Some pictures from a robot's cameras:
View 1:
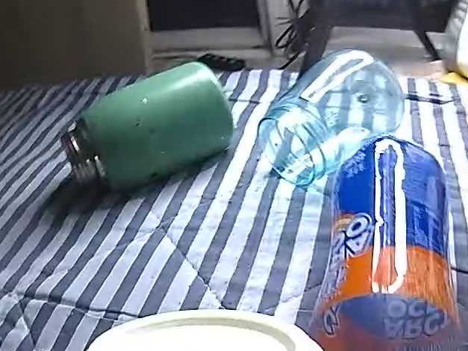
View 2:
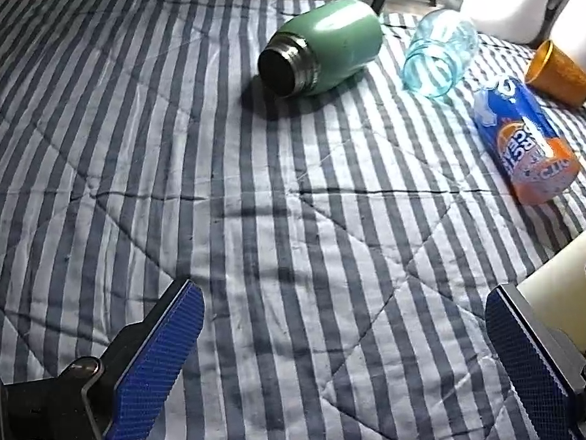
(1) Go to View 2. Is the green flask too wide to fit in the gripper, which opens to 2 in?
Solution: yes
